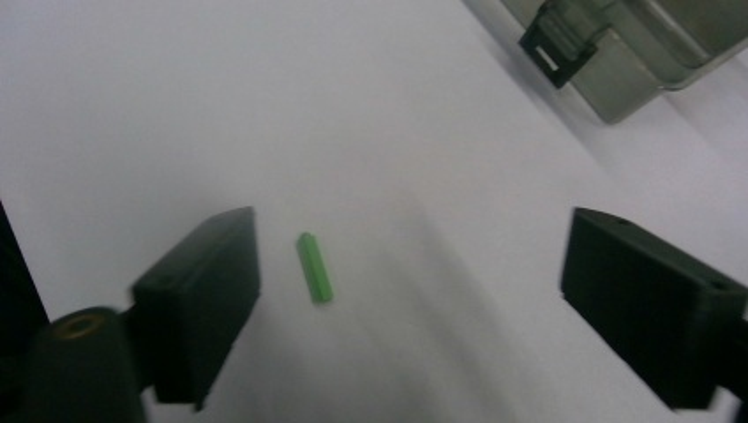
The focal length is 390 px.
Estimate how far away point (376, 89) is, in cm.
16.2
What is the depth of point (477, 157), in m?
0.16
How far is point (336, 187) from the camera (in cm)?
15.1
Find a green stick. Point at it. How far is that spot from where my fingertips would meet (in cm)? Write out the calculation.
Where the fingertips would meet: pixel (403, 233), depth ≈ 11.2 cm
Green stick: pixel (316, 267), depth ≈ 14.0 cm
Forward = object depth - fingertip depth = 14.0 - 11.2 = 2.8 cm
Right of the fingertips ≈ -2.9 cm
Down from the fingertips ≈ 1.4 cm
Total distance = √(forward² + right² + down²) = √(2.8² + (-2.9)² + 1.4²) = 4.3 cm
